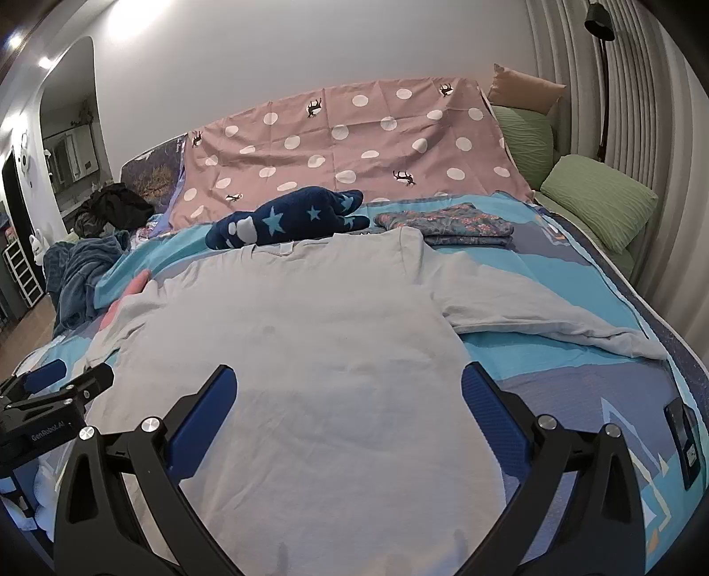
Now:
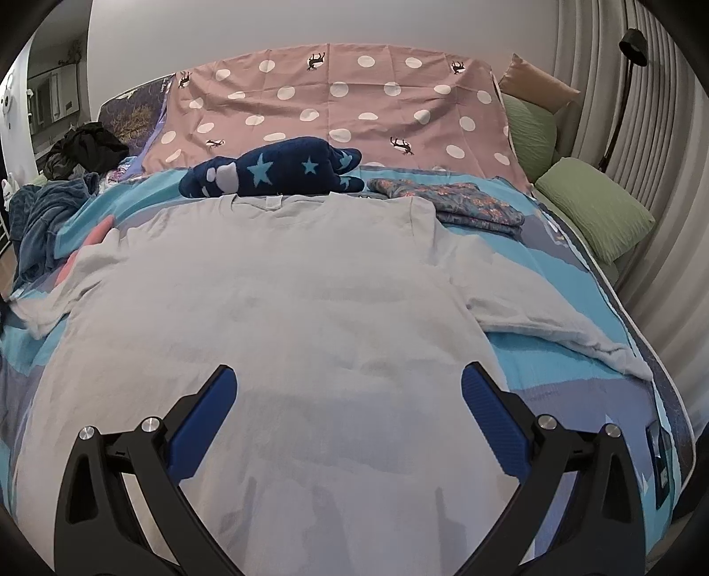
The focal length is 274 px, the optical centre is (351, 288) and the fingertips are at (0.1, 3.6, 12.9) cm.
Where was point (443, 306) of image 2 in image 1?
[421, 317]
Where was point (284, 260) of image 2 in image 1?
[295, 295]
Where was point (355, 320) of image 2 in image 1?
[350, 335]
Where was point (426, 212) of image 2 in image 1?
[414, 240]
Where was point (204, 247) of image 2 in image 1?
[231, 290]
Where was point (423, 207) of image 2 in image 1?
[411, 235]
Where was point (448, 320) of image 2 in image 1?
[423, 327]
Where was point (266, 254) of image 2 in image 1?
[280, 292]
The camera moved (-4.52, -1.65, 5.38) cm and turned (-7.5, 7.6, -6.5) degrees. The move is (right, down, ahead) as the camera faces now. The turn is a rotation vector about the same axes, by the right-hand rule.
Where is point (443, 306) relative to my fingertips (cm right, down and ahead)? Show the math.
In image 1: (421, 317)
Lens distortion: small
With the camera's turn undone = (421, 317) rotated by (7.5, -7.6, 6.5) degrees = (381, 286)
Shift in x = 381 - 443 = -62 px
Pixels from centre = 381 - 351 = 30 px
Depth = (focal length * move right - pixels from centre * move ahead) / shift = (274 * (-4.52) - 30 * 5.38) / (-62) = (-1238.48 - 161.4) / (-62) = -1399.88 / (-62) = 22.6 cm
Right of the camera ≈ 7.9 cm
Down from the camera ≈ 1.5 cm
Offset = (right, down, depth) - fingertips = (7.9, 1.5, 22.6) - (0.1, 3.6, 12.9) = (7.8, -2.1, 9.7) cm
Would the fingertips close on that exact spot? no
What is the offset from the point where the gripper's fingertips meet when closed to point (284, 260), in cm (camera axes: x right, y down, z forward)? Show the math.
In image 1: (295, 295)
Lens distortion: small
With the camera's turn undone = (295, 295) rotated by (7.5, -7.6, 6.5) degrees = (257, 250)
Shift in x = 257 - 284 = -27 px
Pixels from centre = 257 - 351 = -94 px
Depth = (focal length * move right - pixels from centre * move ahead) / shift = (274 * (-4.52) - (-94) * 5.38) / (-27) = (-1238.48 - (-505.72)) / (-27) = -732.76 / (-27) = 27.1 cm
Right of the camera ≈ -6.9 cm
Down from the camera ≈ -2.9 cm
Offset = (right, down, depth) - fingertips = (-6.9, -2.9, 27.1) - (0.1, 3.6, 12.9) = (-7.0, -6.5, 14.2) cm
Would the fingertips close on that exact spot? no
